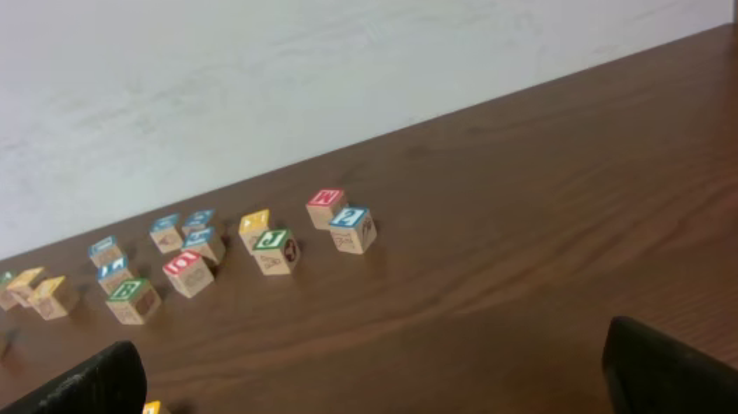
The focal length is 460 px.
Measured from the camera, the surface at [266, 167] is 0.622 metres away.
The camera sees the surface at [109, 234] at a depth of 0.601 metres.
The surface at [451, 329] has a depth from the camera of 0.311 metres.
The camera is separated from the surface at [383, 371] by 0.298 metres.
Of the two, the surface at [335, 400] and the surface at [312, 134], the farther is the surface at [312, 134].
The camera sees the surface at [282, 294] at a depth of 0.393 metres.
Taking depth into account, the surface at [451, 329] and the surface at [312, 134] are 0.373 metres apart.
